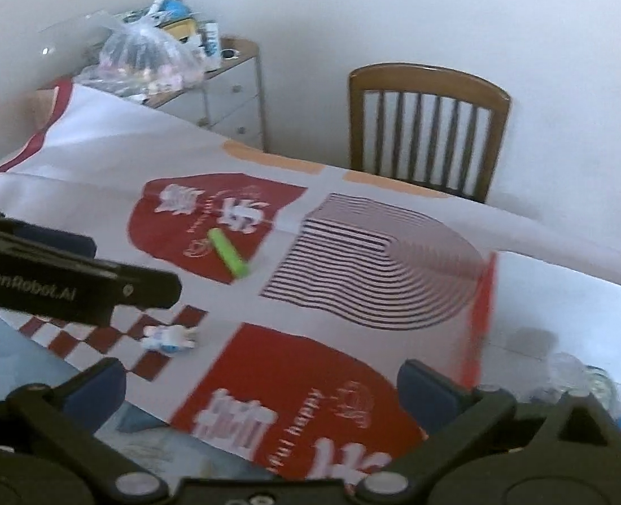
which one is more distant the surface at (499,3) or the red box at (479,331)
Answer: The surface at (499,3).
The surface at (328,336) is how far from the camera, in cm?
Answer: Around 39.5 cm.
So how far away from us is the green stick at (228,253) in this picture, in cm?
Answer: Around 47.4 cm.
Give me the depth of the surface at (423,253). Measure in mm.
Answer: Around 476 mm.
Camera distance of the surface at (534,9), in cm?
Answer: Around 85.1 cm.
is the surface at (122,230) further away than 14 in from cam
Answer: Yes.
